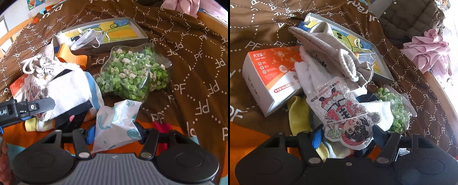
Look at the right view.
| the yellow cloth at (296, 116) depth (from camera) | 5.6 inches |
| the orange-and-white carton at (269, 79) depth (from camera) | 4.4 inches |
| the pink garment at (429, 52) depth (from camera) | 20.1 inches |
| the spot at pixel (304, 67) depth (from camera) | 5.9 inches |
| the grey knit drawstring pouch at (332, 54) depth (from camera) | 5.5 inches |
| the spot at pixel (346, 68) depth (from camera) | 5.2 inches |
